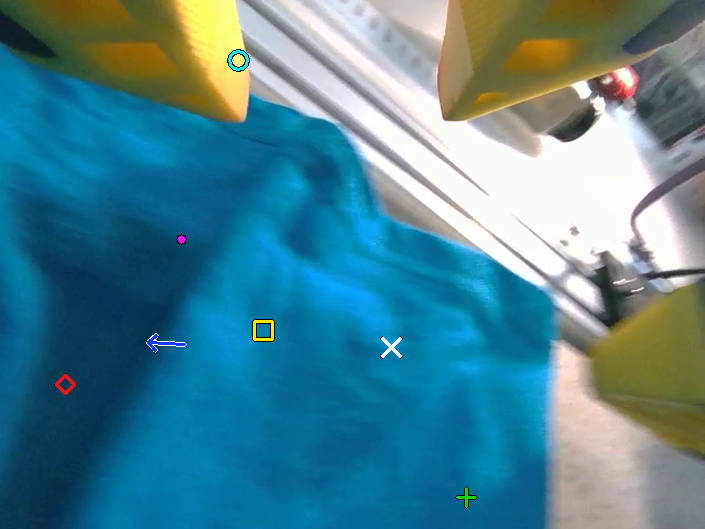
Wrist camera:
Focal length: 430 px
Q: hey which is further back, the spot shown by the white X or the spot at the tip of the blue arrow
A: The spot shown by the white X.
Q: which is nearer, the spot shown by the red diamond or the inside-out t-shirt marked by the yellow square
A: The spot shown by the red diamond.
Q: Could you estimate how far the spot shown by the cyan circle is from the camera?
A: 86 mm.
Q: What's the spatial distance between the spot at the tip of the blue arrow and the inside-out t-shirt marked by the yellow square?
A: 28 mm.
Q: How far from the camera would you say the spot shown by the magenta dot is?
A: 107 mm.
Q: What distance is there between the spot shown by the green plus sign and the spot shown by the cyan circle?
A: 131 mm.
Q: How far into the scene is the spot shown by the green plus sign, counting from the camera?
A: 127 mm.
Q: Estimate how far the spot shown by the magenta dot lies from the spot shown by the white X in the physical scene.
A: 68 mm.
